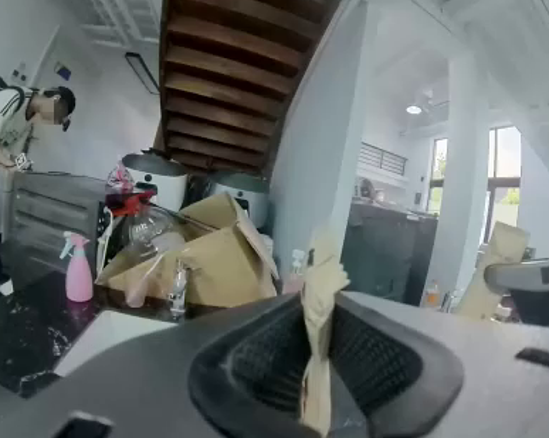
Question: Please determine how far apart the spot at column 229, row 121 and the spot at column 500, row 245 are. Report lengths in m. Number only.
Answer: 2.43

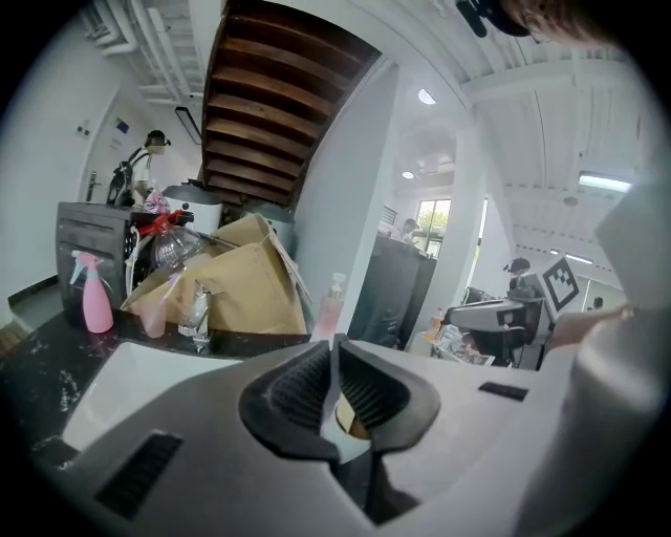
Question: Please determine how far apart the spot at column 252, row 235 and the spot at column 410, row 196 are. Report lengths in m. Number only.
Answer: 1.36

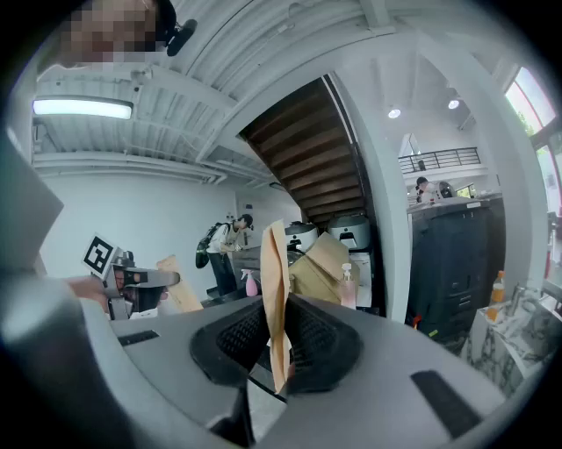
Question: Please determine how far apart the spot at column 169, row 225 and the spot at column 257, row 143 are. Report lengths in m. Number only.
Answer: 2.06

